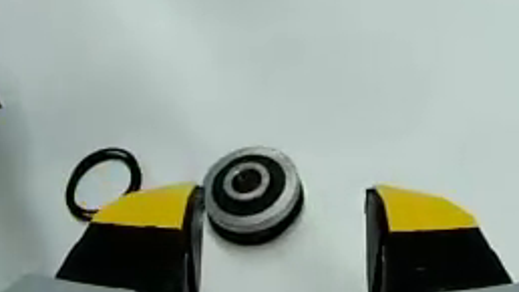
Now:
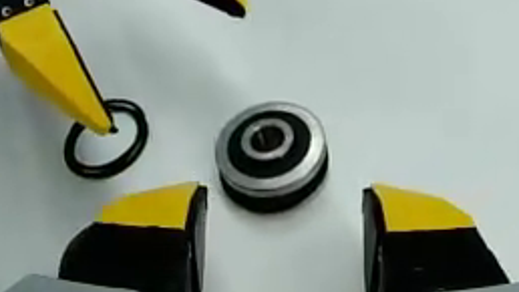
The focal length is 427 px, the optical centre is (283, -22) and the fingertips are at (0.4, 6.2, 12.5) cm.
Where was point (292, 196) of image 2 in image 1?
[272, 230]
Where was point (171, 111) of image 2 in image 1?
[163, 149]
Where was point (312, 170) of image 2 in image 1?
[289, 205]
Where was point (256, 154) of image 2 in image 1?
[237, 194]
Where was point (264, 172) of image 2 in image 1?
[245, 210]
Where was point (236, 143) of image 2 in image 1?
[219, 186]
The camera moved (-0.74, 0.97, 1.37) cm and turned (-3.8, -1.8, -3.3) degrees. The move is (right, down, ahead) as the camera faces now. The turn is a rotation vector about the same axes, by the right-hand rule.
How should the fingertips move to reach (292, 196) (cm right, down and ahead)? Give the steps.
Match in image 1: (272, 230)
Lens distortion: too large to triangulate
Depth ≈ 13.9 cm
Right of the camera ≈ 0.3 cm
Down from the camera ≈ 7.8 cm
Offset = (right, down, depth) − fingertips = (0.3, 7.8, 13.9) − (0.4, 6.2, 12.5) = (-0.1, 1.6, 1.4) cm
Between the fingers? maybe
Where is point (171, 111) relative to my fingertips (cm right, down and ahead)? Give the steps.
Match in image 1: (163, 149)
Lens distortion: too large to triangulate
Depth ≈ 19.4 cm
Right of the camera ≈ -5.4 cm
Down from the camera ≈ 6.4 cm
Offset = (right, down, depth) − fingertips = (-5.4, 6.4, 19.4) − (0.4, 6.2, 12.5) = (-5.8, 0.2, 6.9) cm
Between the fingers? no
